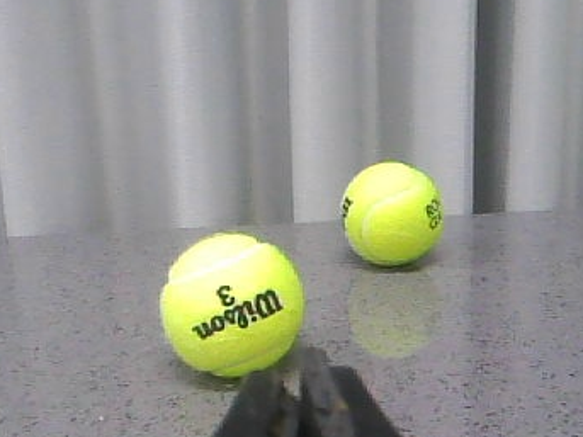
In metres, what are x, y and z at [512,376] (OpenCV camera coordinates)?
(0.104, 0.074, 0.390)

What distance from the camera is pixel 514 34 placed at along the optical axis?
26.14 inches

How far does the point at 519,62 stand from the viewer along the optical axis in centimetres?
66.7

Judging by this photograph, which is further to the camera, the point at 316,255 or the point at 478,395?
the point at 316,255

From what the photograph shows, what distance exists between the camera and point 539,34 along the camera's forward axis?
0.655 metres

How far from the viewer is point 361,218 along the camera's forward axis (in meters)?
0.539

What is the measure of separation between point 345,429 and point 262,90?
599 millimetres

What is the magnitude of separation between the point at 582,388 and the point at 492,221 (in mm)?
293

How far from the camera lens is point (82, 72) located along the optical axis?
0.670m

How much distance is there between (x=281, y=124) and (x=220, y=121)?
0.050m

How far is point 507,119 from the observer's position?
2.246ft

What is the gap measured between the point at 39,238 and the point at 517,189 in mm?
393

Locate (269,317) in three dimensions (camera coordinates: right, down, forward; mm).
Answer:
(-10, 45, 378)

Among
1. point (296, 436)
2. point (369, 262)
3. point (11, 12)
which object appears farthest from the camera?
point (11, 12)

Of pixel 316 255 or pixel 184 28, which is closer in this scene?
pixel 316 255

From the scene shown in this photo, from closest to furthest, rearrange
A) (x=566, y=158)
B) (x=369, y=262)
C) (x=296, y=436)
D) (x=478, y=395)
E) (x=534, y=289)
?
(x=296, y=436), (x=478, y=395), (x=534, y=289), (x=369, y=262), (x=566, y=158)

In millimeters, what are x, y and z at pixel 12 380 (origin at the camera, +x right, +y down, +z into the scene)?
(-137, 80, 412)

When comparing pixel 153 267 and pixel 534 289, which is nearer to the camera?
pixel 534 289

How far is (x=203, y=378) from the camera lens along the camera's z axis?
40.3 cm

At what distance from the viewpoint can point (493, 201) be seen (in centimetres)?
70.7

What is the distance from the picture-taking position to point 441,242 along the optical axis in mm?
608

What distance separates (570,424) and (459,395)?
4.9 centimetres

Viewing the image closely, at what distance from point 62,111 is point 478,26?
1.117 ft
